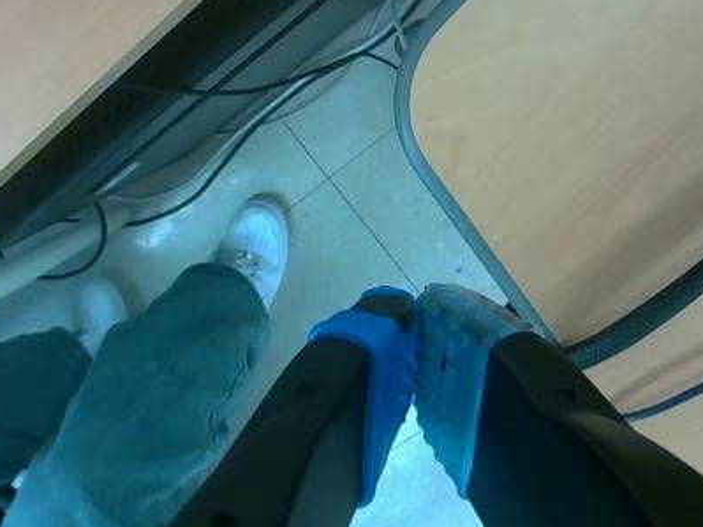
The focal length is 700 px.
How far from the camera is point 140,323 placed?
39.49 inches

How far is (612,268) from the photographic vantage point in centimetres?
36.1

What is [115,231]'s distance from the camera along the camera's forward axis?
45.70 inches

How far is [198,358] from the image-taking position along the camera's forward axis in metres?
0.988

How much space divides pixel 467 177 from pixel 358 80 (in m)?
0.774

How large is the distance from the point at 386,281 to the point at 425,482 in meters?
0.379

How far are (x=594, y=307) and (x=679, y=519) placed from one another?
0.318 metres

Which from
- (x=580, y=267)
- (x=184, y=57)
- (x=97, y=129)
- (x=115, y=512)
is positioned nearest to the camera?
(x=580, y=267)

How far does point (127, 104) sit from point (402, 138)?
11.14 inches

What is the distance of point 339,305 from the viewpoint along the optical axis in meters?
1.183

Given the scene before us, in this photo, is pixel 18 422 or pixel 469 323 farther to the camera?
pixel 18 422

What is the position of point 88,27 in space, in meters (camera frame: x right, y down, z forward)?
(-0.137, -0.123, 0.365)

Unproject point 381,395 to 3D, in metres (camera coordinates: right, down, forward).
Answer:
(0.005, 0.021, 0.109)

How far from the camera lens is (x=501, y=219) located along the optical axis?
35.8 centimetres

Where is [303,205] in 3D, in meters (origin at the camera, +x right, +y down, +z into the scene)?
(-0.078, -0.095, 1.145)

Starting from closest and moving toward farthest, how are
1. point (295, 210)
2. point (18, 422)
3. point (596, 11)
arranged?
point (596, 11) < point (18, 422) < point (295, 210)

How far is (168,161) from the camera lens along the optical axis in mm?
928

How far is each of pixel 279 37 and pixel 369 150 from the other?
1.688 ft

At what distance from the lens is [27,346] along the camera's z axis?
109.5cm

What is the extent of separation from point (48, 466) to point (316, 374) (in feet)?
2.795

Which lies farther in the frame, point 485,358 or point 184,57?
point 184,57

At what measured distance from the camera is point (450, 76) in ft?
1.119
